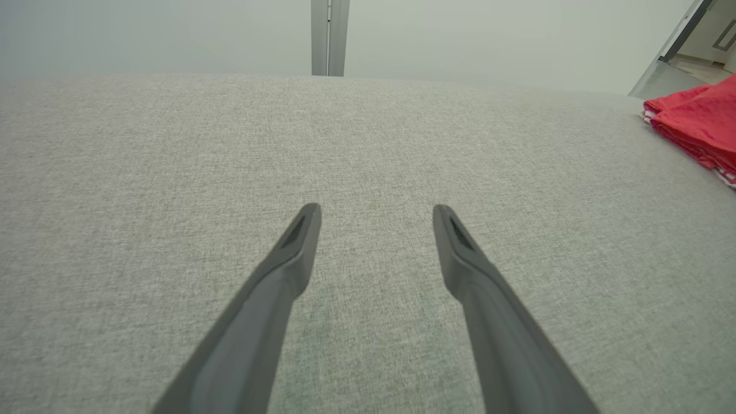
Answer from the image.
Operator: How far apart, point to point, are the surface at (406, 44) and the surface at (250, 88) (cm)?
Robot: 46.5 cm
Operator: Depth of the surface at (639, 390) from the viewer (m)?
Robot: 0.122 m
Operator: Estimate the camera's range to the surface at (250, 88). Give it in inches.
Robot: 10.9 in
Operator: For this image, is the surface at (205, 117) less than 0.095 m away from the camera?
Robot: No
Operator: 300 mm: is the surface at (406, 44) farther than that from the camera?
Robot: Yes
